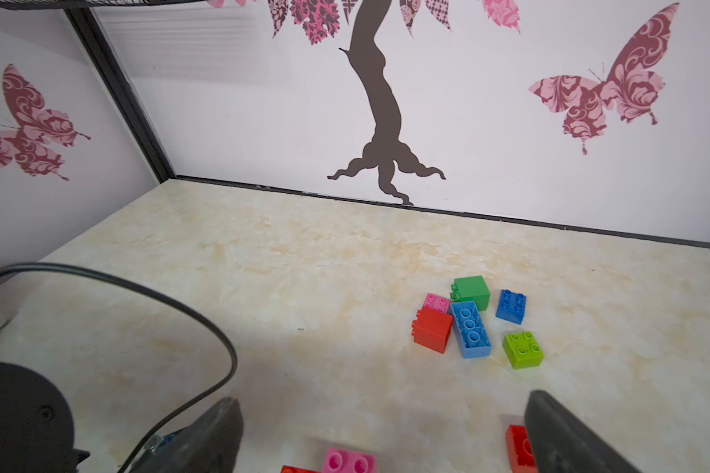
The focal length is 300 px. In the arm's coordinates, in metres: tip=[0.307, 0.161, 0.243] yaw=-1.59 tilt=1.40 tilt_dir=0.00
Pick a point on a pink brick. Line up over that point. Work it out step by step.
Pink brick: at (349, 472)
Spot straight below the gripper: below the picture
Gap right in the picture ~ -0.031 m
Gap up in the picture ~ 0.025 m
Picture right, in the arm's axes = (cos(yaw), sin(yaw)) = (cos(-1.59), sin(-1.59)) = (-0.019, -1.000)
Picture up, in the arm's axes = (-sin(yaw), cos(yaw)) = (1.000, -0.019)
Move = gap right * picture right + gap up * picture up = -0.031 * (-0.019, -1.000) + 0.025 * (1.000, -0.019) = (0.026, 0.031) m
Goal = tip + move = (0.307, 0.161) + (0.026, 0.031) = (0.333, 0.192) m
Length of the move = sqrt(0.026**2 + 0.031**2) = 0.040 m
Already lined up (within 0.02 m)? 0.040 >= 0.02, so no
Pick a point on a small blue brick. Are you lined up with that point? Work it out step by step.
Small blue brick: at (472, 337)
Spot straight below the gripper: below the picture
Gap right in the picture ~ 0.091 m
Gap up in the picture ~ 0.181 m
Picture right, in the arm's axes = (cos(yaw), sin(yaw)) = (cos(-1.59), sin(-1.59)) = (-0.019, -1.000)
Picture up, in the arm's axes = (-sin(yaw), cos(yaw)) = (1.000, -0.019)
Move = gap right * picture right + gap up * picture up = 0.091 * (-0.019, -1.000) + 0.181 * (1.000, -0.019) = (0.179, -0.094) m
Goal = tip + move = (0.307, 0.161) + (0.179, -0.094) = (0.486, 0.067) m
Length of the move = sqrt(0.179**2 + (-0.094)**2) = 0.202 m
Lined up (within 0.02 m)? 0.202 >= 0.02, so no
